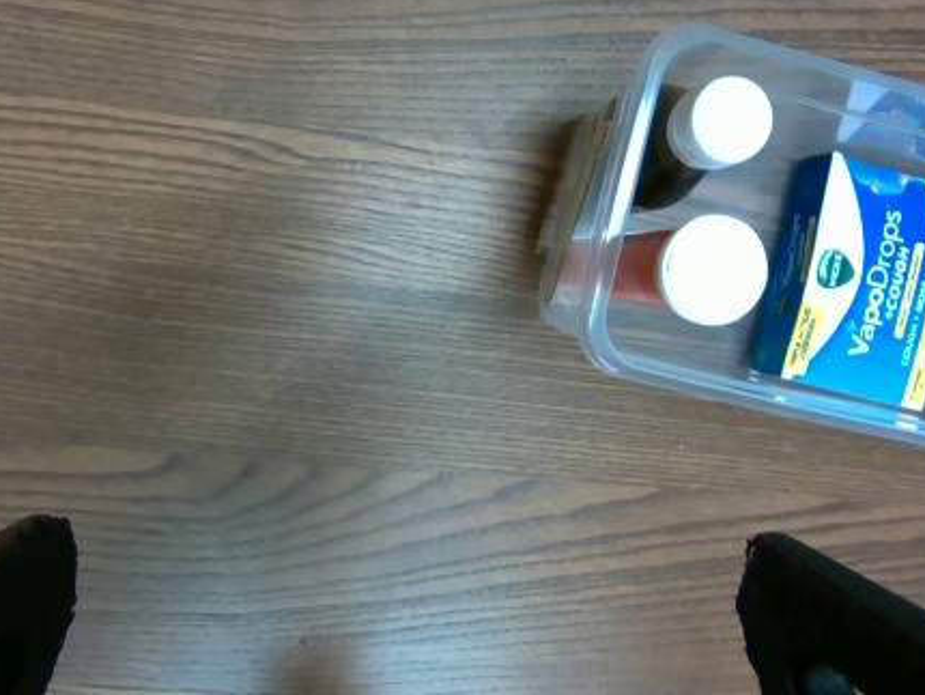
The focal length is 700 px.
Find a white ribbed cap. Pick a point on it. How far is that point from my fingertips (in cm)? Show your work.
Where the fingertips would meet: at (398, 557), depth ~ 9.5 cm
White ribbed cap: at (726, 115), depth ~ 23.5 cm
Forward = object depth - fingertip depth = 23.5 - 9.5 = 14.0 cm
Right of the fingertips ~ 10.9 cm
Down from the fingertips ~ -9.9 cm
Distance = sqrt(forward**2 + right**2 + down**2) = sqrt(14.0**2 + 10.9**2 + (-9.9)**2) = 20.3 cm
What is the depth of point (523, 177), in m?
0.348
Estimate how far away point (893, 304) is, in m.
0.338
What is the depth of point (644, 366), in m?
0.273
